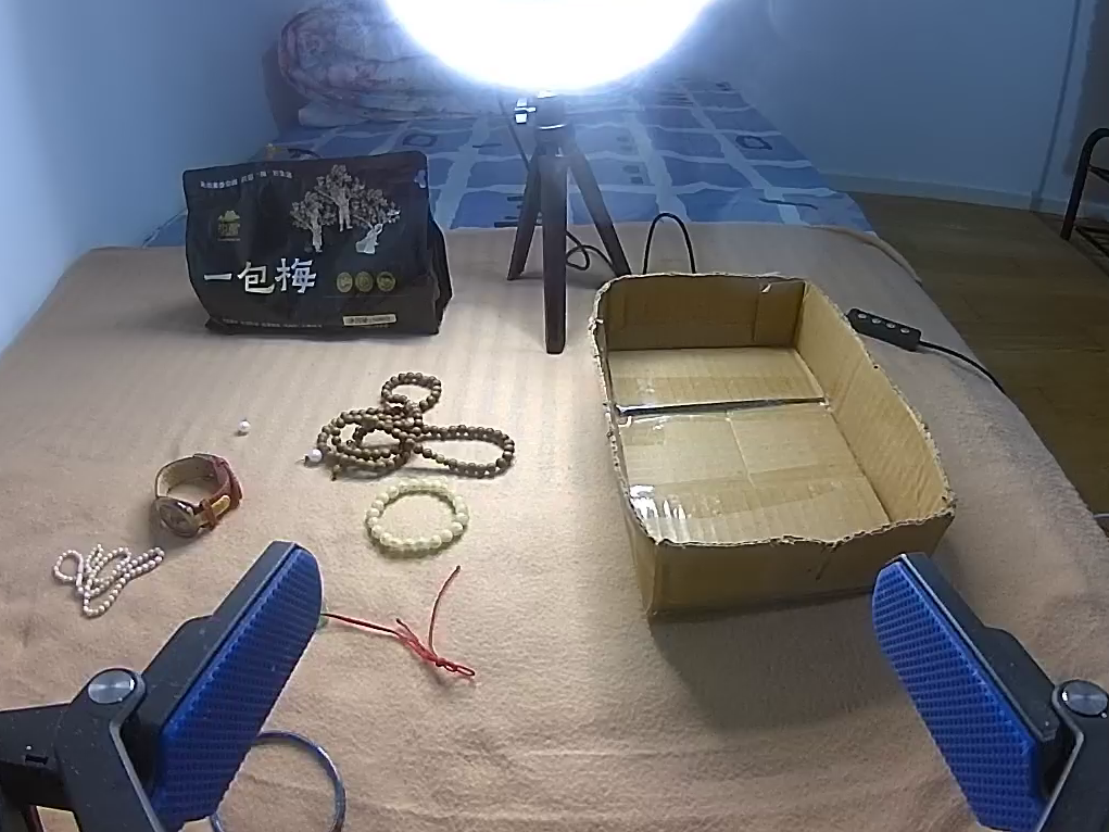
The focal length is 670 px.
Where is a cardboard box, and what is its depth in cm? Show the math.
Position in the image: (776, 468)
Edges: (614, 456), (908, 406)
Span in the image = √((908 − 614)² + (456 − 406)²) = 298 px
Real span ≈ 18.7 cm
Depth = focal length × real span / span in the image = 670 × 18.7 / 298 = 42.0 cm
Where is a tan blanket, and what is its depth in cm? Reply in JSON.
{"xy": [715, 811], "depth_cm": 23.4}
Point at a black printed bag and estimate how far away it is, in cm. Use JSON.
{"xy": [323, 242], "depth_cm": 52.2}
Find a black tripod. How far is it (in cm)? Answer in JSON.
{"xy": [558, 159], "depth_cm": 51.3}
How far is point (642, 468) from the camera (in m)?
0.408
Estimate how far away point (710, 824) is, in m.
0.229
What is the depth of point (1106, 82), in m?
1.583
